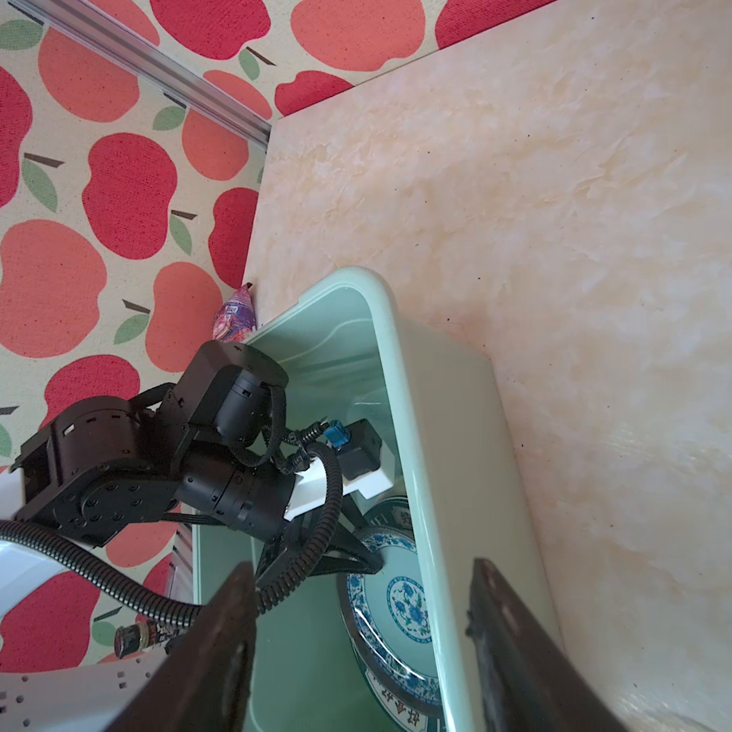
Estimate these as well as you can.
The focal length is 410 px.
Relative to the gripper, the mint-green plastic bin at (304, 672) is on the left.
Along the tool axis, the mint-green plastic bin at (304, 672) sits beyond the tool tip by 160 mm.
